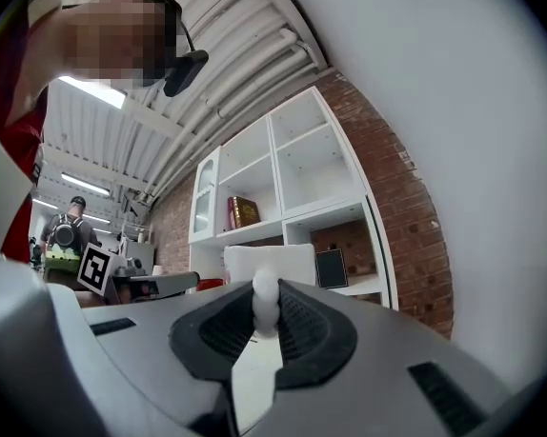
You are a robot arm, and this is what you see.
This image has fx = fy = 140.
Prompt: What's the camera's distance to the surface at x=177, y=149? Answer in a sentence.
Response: By my estimate, the surface at x=177, y=149 is 173.2 cm from the camera.

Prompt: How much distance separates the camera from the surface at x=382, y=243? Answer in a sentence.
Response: Along the camera's viewing axis, the surface at x=382, y=243 is 33.3 cm out.

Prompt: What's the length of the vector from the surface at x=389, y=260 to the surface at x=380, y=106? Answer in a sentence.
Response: A string stretched from the surface at x=389, y=260 to the surface at x=380, y=106 would measure 89.8 cm.

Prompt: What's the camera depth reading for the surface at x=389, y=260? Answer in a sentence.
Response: The distance between the lens and the surface at x=389, y=260 is 31.7 cm.

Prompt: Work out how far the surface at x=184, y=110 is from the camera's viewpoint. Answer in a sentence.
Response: The range from the camera to the surface at x=184, y=110 is 144.7 cm.

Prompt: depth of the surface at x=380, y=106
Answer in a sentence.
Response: In this image, the depth of the surface at x=380, y=106 is roughly 60.7 cm.

